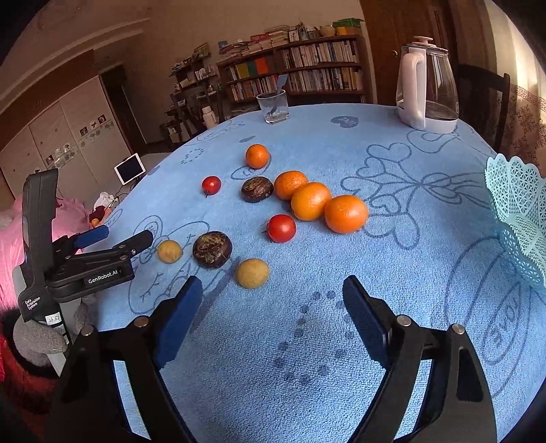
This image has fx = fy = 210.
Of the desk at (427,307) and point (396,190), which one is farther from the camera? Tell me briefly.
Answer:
Looking at point (396,190) and the desk at (427,307), the one further back is point (396,190).
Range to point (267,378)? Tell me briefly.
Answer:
The camera is separated from point (267,378) by 4.5 inches.
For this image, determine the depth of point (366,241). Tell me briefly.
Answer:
The depth of point (366,241) is 7.0 inches.
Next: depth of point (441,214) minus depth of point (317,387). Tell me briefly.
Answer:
Point (441,214) is more remote from the camera than point (317,387) by 2.8 inches.
